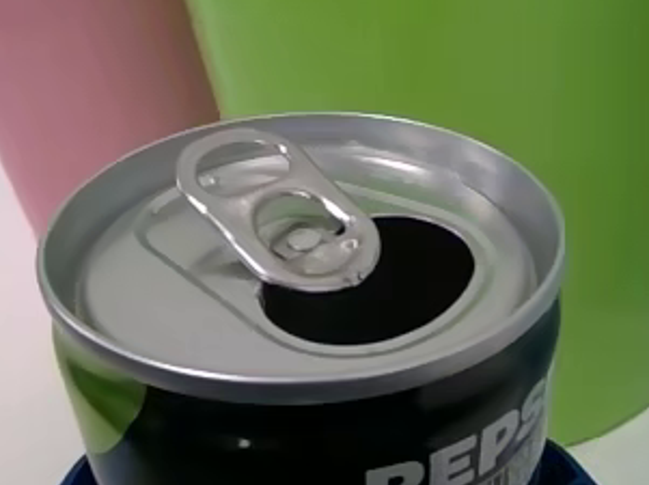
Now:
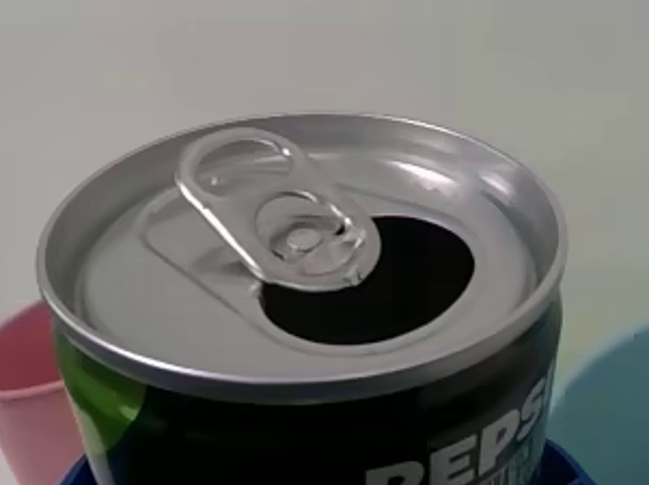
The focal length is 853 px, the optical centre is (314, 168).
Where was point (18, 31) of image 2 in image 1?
out of view
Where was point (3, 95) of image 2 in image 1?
out of view
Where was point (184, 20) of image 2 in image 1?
out of view
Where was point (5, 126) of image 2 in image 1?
out of view
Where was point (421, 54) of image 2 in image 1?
out of view
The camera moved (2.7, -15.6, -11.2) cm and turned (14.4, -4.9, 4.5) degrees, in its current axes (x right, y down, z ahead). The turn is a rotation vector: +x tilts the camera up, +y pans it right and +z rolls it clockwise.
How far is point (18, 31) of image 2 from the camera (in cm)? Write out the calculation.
In image 1: out of view, so can't triangulate
Depth ≈ 70.8 cm
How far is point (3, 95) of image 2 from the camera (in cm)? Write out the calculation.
In image 1: out of view, so can't triangulate
Depth ≈ 76.3 cm
